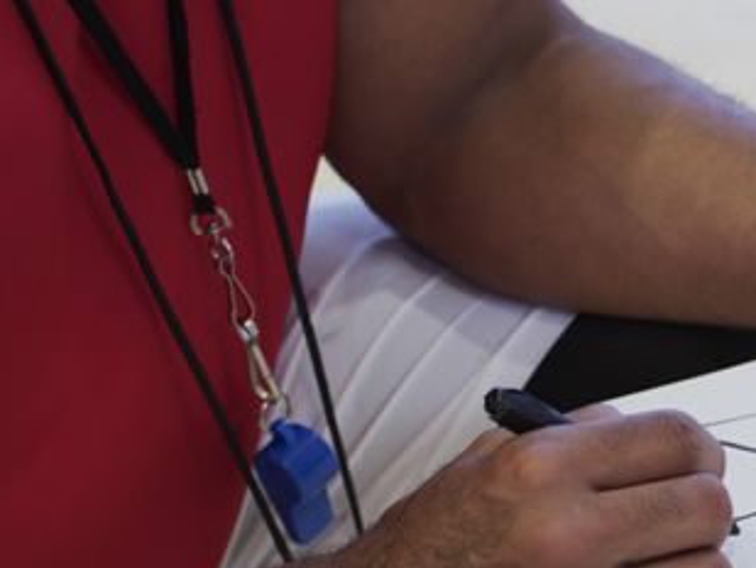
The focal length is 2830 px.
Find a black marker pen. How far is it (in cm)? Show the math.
Location: (532, 417)
Endpoints: (488, 392), (742, 532)
Span in pixels = √((742 - 488)² + (532 - 392)²) = 290 px
Actual span ≈ 8.5 cm
Distance from the camera = focal length · actual span / span in pixels = 2830 · 8.5 / 290 = 82.9 cm
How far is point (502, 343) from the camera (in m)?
1.038
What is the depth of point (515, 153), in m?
1.048
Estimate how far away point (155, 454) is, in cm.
95.0
